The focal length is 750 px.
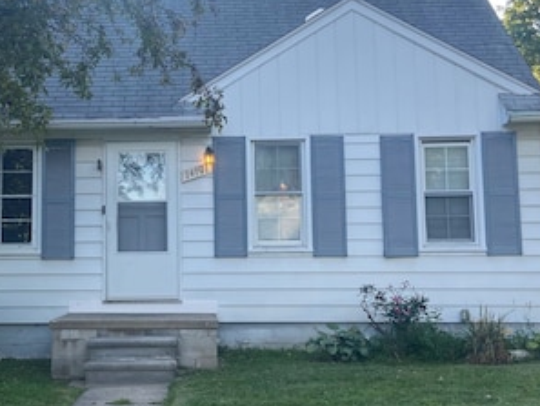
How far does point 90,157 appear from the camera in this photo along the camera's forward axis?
30.9 feet

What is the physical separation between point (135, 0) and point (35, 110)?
1323mm

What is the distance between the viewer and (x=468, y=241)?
9877 mm

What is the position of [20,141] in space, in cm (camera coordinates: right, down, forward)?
(-315, -78, 917)

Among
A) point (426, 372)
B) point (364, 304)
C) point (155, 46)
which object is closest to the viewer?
point (155, 46)

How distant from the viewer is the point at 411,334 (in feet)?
30.4

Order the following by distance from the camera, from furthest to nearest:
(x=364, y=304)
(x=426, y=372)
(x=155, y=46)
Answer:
(x=364, y=304) → (x=426, y=372) → (x=155, y=46)

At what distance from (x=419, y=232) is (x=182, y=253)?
117 inches

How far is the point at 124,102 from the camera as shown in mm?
9518

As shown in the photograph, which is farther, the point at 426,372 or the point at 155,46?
the point at 426,372

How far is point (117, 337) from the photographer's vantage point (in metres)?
8.19

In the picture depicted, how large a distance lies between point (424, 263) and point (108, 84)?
4684 millimetres

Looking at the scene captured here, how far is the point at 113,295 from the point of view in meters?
9.30

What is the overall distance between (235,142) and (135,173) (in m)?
1.34

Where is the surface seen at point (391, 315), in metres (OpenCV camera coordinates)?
(1.44, 1.36, 9.45)

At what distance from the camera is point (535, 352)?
9433mm

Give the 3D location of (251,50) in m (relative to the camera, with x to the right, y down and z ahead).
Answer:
(-0.28, -2.20, 10.84)

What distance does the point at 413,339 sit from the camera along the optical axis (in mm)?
9249

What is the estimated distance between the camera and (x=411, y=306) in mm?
9505

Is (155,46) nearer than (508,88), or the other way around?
(155,46)

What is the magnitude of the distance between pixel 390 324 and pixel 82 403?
167 inches

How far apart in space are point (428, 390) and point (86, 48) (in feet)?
14.3

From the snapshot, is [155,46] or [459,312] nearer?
[155,46]
